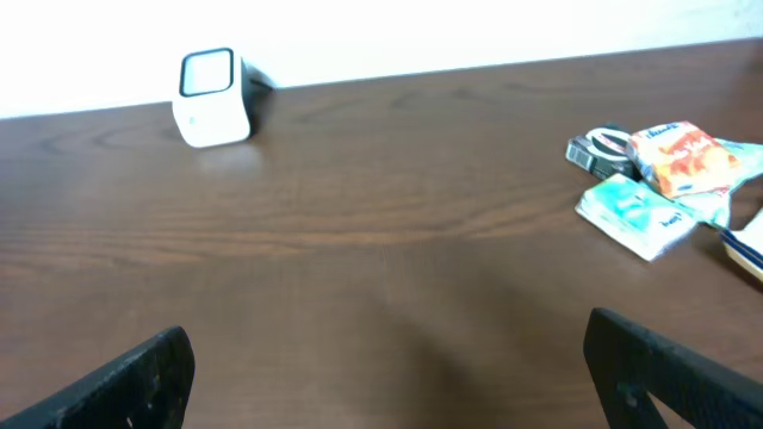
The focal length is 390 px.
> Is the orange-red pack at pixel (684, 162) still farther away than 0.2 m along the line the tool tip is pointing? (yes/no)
Yes
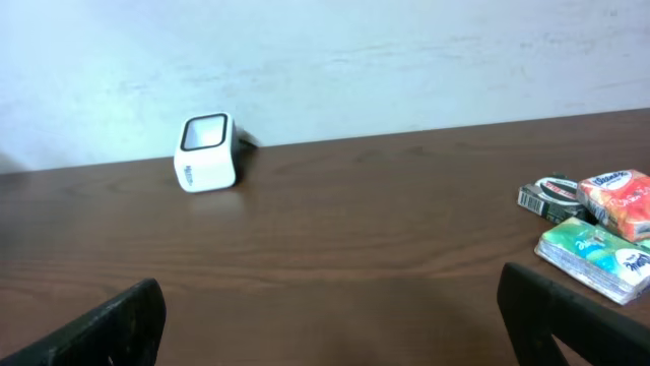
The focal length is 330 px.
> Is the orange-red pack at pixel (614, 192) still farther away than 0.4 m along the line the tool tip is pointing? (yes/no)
No
